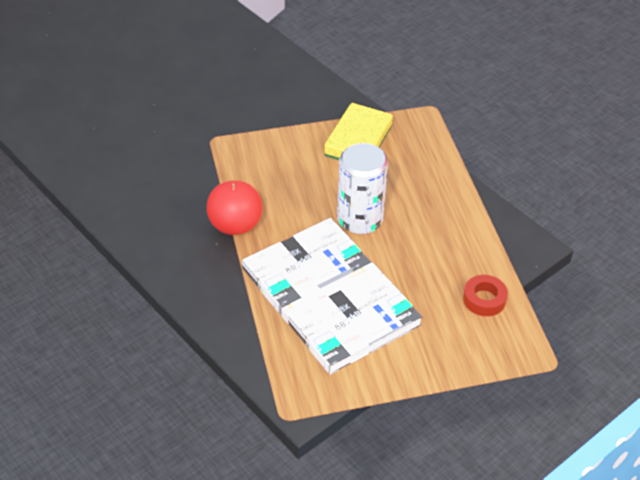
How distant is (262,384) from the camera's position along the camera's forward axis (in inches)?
55.28

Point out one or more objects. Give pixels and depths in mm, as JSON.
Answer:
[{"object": "sponge", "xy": [358, 130], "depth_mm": 1699}, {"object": "book", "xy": [331, 295], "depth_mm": 1483}]

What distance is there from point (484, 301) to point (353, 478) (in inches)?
36.91

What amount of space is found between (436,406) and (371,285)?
1.001 m

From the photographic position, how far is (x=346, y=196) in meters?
1.536

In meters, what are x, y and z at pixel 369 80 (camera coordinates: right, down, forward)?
(0.143, -0.461, 3.195)

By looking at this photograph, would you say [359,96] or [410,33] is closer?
[359,96]

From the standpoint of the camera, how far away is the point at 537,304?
263.4 cm

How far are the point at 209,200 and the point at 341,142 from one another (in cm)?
24.6

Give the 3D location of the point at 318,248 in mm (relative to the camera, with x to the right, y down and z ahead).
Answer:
(-2, 12, 1541)

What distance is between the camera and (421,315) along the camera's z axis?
1.485m

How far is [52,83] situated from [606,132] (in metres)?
1.757

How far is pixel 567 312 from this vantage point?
2.619 metres

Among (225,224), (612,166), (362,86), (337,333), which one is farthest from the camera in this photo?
(362,86)

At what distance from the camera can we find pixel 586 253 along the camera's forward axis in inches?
108.22

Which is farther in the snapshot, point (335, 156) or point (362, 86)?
point (362, 86)

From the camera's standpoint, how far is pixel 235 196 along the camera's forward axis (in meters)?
1.532

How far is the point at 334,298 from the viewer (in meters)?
1.480
